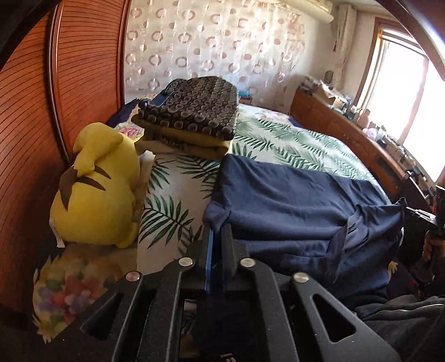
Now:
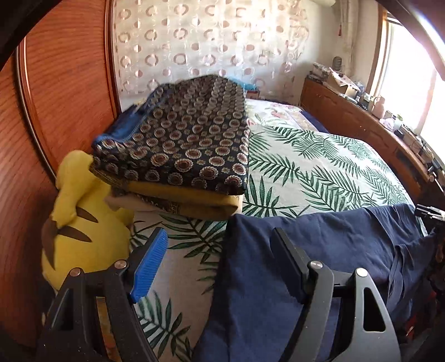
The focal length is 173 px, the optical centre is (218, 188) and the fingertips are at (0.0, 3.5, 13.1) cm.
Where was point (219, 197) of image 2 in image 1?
[217, 141]
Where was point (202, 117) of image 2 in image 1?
[208, 101]
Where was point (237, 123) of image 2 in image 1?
[230, 107]
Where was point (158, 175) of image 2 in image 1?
[183, 124]
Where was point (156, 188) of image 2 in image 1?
[178, 133]
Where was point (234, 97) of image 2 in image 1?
[229, 93]
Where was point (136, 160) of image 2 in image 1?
[171, 113]
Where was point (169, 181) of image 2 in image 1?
[188, 128]
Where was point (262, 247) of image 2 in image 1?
[245, 170]
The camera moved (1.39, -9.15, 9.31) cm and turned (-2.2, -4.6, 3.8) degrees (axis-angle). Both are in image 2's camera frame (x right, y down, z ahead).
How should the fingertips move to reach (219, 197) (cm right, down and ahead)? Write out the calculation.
Same point in image 1: (217, 141)
Lens distortion: small
With the camera's turn undone = (217, 141) rotated by (2.2, 4.6, -3.8) degrees = (228, 133)
Disparity in y = 133 - 197 = -64 px
Pixels from centre = 133 - 188 = -55 px
Depth = (focal length × move down - pixels from centre × move ahead) / disparity = (173 × (-9.15) - (-55) × 9.31) / (-64) = (-1582.95 - (-512.05)) / (-64) = -1070.9 / (-64) = 16.7 cm
Right of the camera = (x - centre x) × depth / focal length = (219 - 218) × 16.7 / 173 = 0.1 cm
Down from the camera = (y - centre y) × depth / focal length = (197 - 188) × 16.7 / 173 = 0.9 cm
From the fingertips = (right, down, depth) - fingertips = (0.1, 0.9, 16.7) - (0.0, 3.5, 13.1) = (0.1, -2.6, 3.6) cm
Would the fingertips close on that exact spot? no
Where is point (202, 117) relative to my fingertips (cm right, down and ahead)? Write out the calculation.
Same point in image 1: (208, 101)
Lens distortion: too large to triangulate
Depth ≈ 22.2 cm
Right of the camera ≈ -2.2 cm
Down from the camera ≈ -9.7 cm
From the fingertips = (right, down, depth) - fingertips = (-2.2, -9.7, 22.2) - (0.0, 3.5, 13.1) = (-2.2, -13.2, 9.1) cm
Would the fingertips close on that exact spot? no
